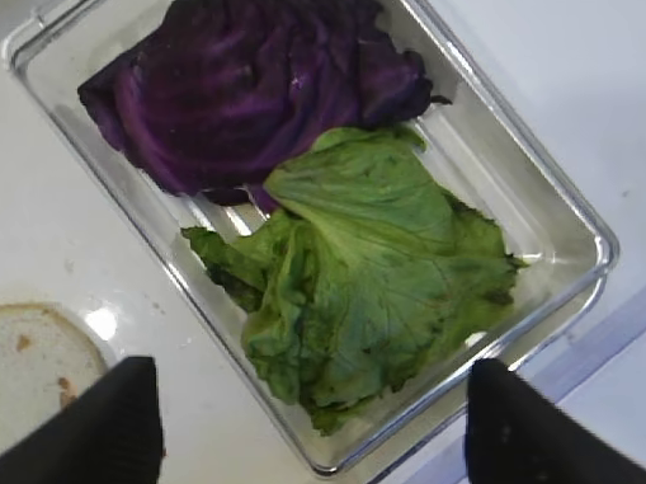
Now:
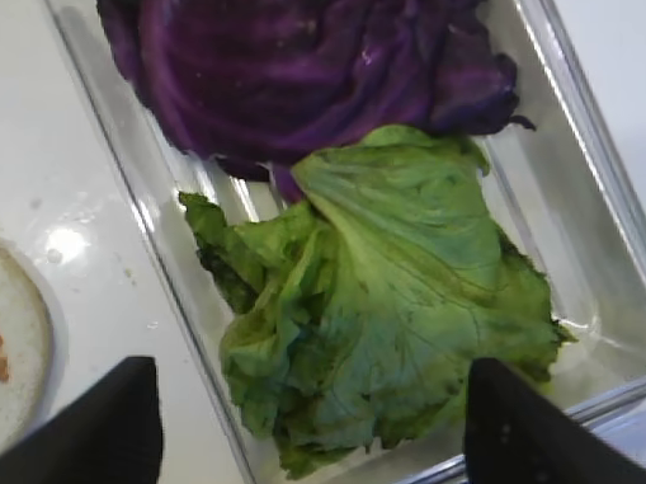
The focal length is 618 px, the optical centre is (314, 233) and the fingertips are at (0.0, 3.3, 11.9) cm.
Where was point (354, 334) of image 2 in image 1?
[344, 302]
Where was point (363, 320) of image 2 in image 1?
[348, 290]
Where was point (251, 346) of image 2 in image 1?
[264, 331]
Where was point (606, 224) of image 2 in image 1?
[531, 167]
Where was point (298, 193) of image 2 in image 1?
[274, 203]
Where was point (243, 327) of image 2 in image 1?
[256, 320]
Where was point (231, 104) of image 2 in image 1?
[203, 147]
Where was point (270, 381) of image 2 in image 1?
[287, 357]
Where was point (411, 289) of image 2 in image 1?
[382, 255]
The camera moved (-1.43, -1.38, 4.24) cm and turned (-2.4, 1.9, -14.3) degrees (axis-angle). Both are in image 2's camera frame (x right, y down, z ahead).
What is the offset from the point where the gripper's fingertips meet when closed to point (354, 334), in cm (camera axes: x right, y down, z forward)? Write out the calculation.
Match in image 1: (344, 302)
Lens distortion: small
With the camera's turn undone = (344, 302) rotated by (2.4, -1.9, 14.3) degrees = (309, 279)
Parallax in y = 279 - 334 = -55 px
Pixels from centre = 279 - 233 = 46 px
Depth = (focal length * move down - pixels from centre * move ahead) / parallax = (618 * (-1.38) - 46 * 4.24) / (-55) = (-852.84 - 195.04) / (-55) = -1047.88 / (-55) = 19.1 cm
Right of the camera = (x - centre x) * depth / focal length = (354 - 314) * 19.1 / 618 = 1.2 cm
Down from the camera = (y - centre y) * depth / focal length = (334 - 233) * 19.1 / 618 = 3.1 cm
From the fingertips = (right, down, depth) - fingertips = (1.2, 3.1, 19.1) - (0.0, 3.3, 11.9) = (1.2, -0.2, 7.2) cm
Between the fingers? no
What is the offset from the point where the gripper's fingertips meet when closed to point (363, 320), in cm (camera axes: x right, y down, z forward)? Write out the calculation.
Match in image 1: (348, 290)
Lens distortion: small
With the camera's turn undone = (348, 290) rotated by (2.4, -1.9, 14.3) degrees = (316, 268)
Parallax in y = 268 - 320 = -52 px
Pixels from centre = 268 - 233 = 35 px
Depth = (focal length * move down - pixels from centre * move ahead) / parallax = (618 * (-1.38) - 35 * 4.24) / (-52) = (-852.84 - 148.4) / (-52) = -1001.24 / (-52) = 19.3 cm
Right of the camera = (x - centre x) * depth / focal length = (363 - 314) * 19.3 / 618 = 1.5 cm
Down from the camera = (y - centre y) * depth / focal length = (320 - 233) * 19.3 / 618 = 2.7 cm
From the fingertips = (right, down, depth) - fingertips = (1.5, 2.7, 19.3) - (0.0, 3.3, 11.9) = (1.5, -0.6, 7.4) cm
Between the fingers? no
